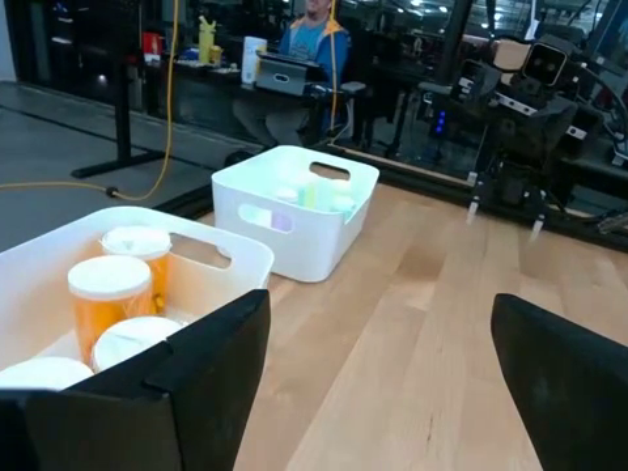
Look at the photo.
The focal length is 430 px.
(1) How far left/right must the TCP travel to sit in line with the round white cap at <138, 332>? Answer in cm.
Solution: Should be 11.4 cm to the left.
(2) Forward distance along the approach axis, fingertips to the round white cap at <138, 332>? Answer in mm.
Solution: Approx. 86 mm.
